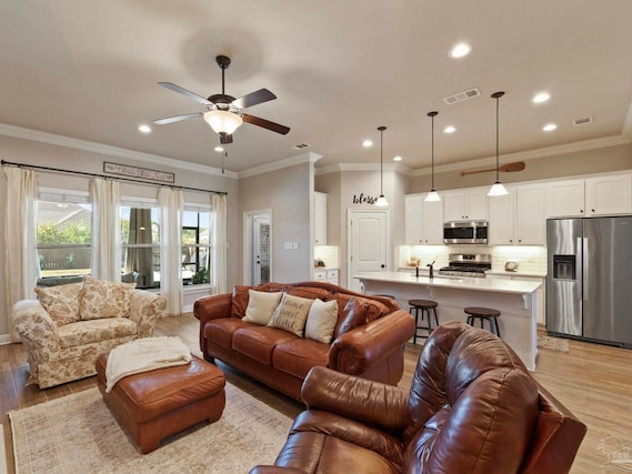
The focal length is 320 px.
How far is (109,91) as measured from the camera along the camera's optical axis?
10.5 feet

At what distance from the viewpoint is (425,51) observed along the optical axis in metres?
2.64

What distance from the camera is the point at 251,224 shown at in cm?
693

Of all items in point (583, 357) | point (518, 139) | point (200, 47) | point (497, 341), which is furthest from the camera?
point (518, 139)

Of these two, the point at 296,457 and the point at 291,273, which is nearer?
the point at 296,457

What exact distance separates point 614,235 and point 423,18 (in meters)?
4.08

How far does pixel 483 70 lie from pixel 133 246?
5661 mm

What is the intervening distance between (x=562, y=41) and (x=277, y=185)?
4.53 metres

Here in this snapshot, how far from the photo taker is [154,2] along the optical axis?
2.05 meters

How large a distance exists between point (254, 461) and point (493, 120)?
178 inches

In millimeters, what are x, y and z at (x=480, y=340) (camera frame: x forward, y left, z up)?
(1351, -684, -432)

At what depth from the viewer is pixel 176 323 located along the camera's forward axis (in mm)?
5191

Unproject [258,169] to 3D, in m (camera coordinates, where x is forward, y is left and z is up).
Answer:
(6.44, 1.19, 1.39)

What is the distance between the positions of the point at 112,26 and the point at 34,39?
689 millimetres

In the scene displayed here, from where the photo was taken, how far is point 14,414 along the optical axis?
241 centimetres

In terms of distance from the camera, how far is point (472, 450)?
0.87 meters

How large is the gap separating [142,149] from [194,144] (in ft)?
3.23

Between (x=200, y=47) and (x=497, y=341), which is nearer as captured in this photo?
(x=497, y=341)

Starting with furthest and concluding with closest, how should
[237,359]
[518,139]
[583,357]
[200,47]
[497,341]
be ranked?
[518,139] > [583,357] > [237,359] > [200,47] > [497,341]

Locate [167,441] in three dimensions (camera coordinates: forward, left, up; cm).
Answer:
(217, 104, -143)

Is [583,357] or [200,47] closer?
[200,47]

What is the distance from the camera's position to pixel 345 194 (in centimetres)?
627

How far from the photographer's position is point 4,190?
4099 mm
